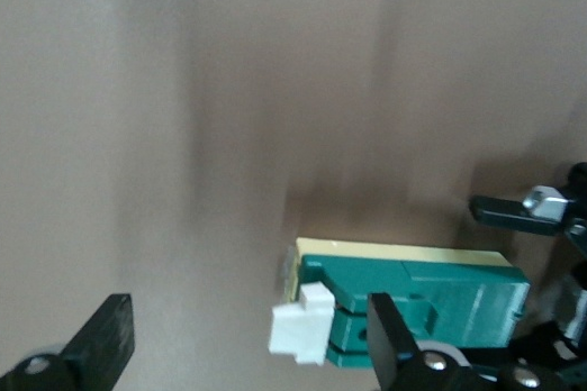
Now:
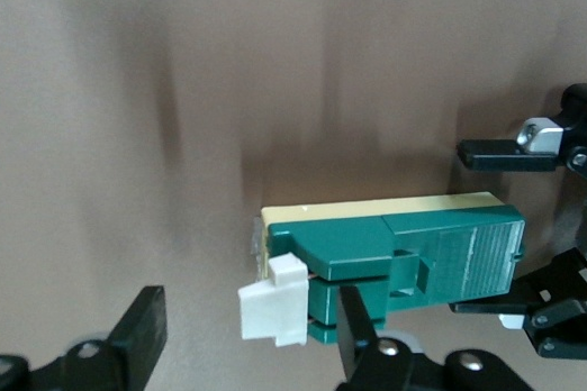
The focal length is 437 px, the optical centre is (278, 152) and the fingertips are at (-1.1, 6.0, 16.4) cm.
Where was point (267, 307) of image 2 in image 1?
[295, 327]
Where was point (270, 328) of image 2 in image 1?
[294, 346]
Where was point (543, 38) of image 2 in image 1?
[558, 119]
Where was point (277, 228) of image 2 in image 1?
[310, 259]
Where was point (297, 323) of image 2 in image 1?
[318, 345]
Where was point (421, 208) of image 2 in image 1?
[436, 259]
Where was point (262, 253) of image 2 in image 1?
[291, 278]
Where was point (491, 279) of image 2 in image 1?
[492, 332]
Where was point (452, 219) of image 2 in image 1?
[463, 273]
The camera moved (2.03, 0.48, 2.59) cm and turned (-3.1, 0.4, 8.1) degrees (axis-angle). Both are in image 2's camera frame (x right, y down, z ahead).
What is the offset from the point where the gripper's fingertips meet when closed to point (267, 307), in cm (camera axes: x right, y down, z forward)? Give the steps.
In image 1: (295, 327)
Lens distortion: small
Corrected for the turn = (295, 327) rotated by (3.1, -0.4, -8.1) degrees = (314, 296)
Shift in x = 314 - 267 = 47 px
Pixels from centre = 314 - 278 = 36 px
Depth = (focal length · move right - pixels from centre · move ahead) / shift = (437 · 2.03 - 36 · 2.59) / 47 = (887.11 - 93.24) / 47 = 793.87 / 47 = 16.9 cm
Right of the camera = (x - centre x) · depth / focal length = (267 - 278) · 16.9 / 437 = -0.4 cm
Down from the camera = (y - centre y) · depth / focal length = (307 - 152) · 16.9 / 437 = 6.0 cm
Offset = (right, down, depth) - fingertips = (-0.4, 6.0, 16.9) - (-1.1, 6.0, 16.4) = (0.7, 0.0, 0.5) cm
Between the fingers? maybe
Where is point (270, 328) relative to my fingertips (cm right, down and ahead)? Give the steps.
In image 1: (294, 346)
Lens distortion: small
Corrected for the turn = (294, 346) rotated by (3.1, -0.4, -8.1) degrees = (316, 314)
Shift in x = 316 - 270 = 46 px
Pixels from centre = 316 - 278 = 38 px
Depth = (focal length · move right - pixels from centre · move ahead) / shift = (437 · 2.03 - 38 · 2.59) / 46 = (887.11 - 98.42) / 46 = 788.69 / 46 = 17.1 cm
Right of the camera = (x - centre x) · depth / focal length = (270 - 278) · 17.1 / 437 = -0.3 cm
Down from the camera = (y - centre y) · depth / focal length = (328 - 152) · 17.1 / 437 = 6.9 cm
Offset = (right, down, depth) - fingertips = (-0.3, 6.9, 17.1) - (-1.1, 6.0, 16.4) = (0.8, 0.9, 0.7) cm
Between the fingers? maybe
